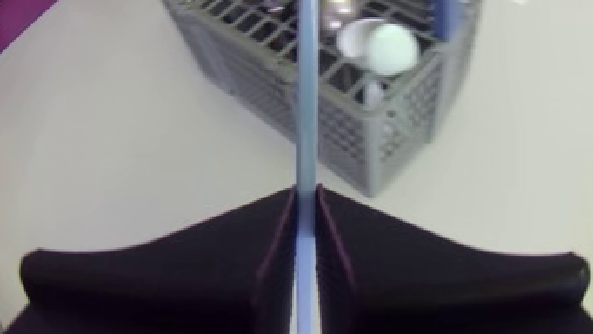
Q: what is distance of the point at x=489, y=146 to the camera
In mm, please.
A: 287 millimetres
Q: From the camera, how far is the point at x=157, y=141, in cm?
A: 35.1 centimetres
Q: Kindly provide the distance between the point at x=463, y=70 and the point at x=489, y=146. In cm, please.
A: 6.5 centimetres
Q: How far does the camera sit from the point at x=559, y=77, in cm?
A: 29.7 centimetres
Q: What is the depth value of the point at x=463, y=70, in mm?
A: 280 millimetres
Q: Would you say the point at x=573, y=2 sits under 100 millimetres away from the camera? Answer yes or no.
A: no
